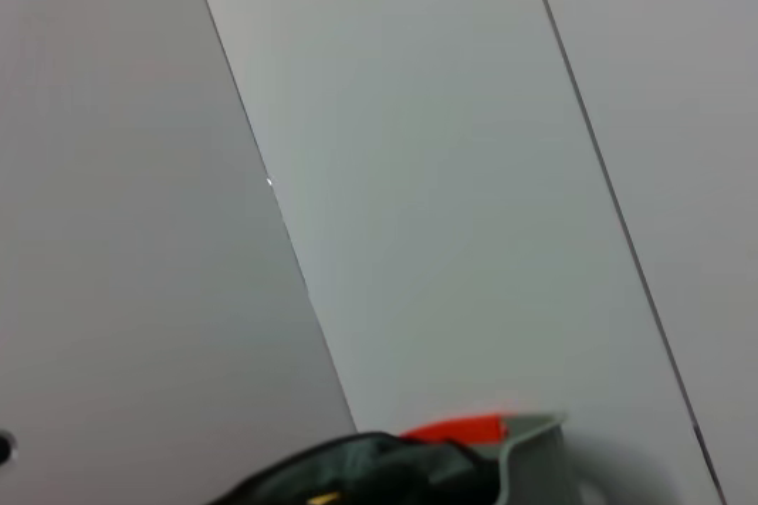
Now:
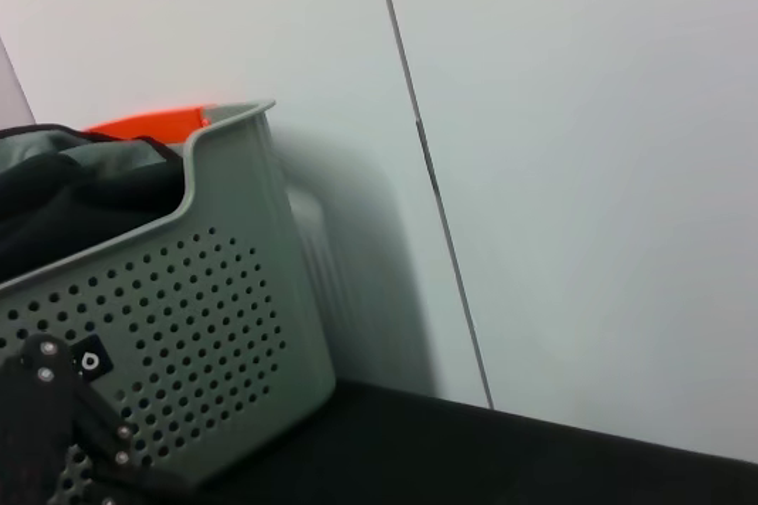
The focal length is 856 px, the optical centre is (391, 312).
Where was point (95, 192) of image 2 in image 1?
[433, 493]
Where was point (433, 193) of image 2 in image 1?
[714, 486]
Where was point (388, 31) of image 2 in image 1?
[660, 354]
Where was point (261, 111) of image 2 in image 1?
[558, 424]
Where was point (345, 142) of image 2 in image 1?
[626, 442]
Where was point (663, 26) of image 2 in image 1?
out of view
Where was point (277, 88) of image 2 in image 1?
[563, 399]
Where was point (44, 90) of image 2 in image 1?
[366, 402]
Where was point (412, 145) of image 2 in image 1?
[689, 445]
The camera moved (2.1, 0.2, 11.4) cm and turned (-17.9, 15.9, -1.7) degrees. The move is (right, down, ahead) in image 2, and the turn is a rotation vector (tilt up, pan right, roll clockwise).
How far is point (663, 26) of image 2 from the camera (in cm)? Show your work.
In image 1: out of view, so can't triangulate
Estimated depth ≈ 39.5 cm
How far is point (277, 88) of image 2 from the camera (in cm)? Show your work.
In image 1: (563, 399)
Lens distortion: small
With the camera's turn undone = (563, 399) rotated by (17.9, -15.9, 1.7) degrees = (323, 129)
Parallax in x = 323 - 277 = 46 px
Pixels from centre = 323 - 391 = -68 px
Depth = (focal length × move right - pixels from centre × move ahead) / parallax = (856 × 2.1 - (-68) × 11.4) / 46 = (1797.6 - (-775.2)) / 46 = 2572.8 / 46 = 55.9 cm
